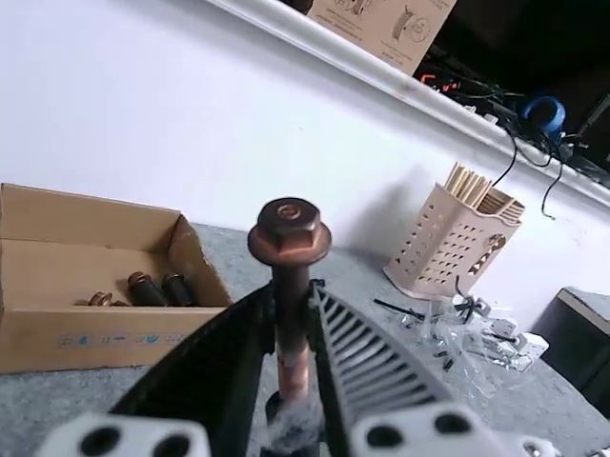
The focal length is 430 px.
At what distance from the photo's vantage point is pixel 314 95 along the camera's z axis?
51.0 cm

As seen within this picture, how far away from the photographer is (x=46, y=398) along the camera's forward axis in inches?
10.02

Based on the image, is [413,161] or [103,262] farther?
[413,161]

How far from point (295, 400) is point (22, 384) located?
0.676ft

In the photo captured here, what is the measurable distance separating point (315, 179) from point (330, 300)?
1.531ft

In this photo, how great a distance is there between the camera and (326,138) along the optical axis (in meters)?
0.551

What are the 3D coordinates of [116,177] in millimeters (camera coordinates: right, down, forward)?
(-200, -53, 457)

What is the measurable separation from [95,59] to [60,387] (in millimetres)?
282

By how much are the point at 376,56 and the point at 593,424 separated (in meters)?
0.527

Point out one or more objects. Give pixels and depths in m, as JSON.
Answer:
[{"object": "copper bolt", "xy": [288, 239], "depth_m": 0.105}, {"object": "beige holder", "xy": [464, 243], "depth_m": 0.613}, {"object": "cardboard box", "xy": [87, 333], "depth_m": 0.266}]

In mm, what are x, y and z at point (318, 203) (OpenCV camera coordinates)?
(19, -34, 604)

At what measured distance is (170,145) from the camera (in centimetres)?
46.4

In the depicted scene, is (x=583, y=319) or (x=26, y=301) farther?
(x=583, y=319)

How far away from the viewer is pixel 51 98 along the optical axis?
391mm

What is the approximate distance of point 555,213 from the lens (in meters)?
0.815

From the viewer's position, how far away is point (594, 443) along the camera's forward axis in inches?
19.39

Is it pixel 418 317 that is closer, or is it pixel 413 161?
pixel 418 317

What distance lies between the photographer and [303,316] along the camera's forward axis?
0.123 metres
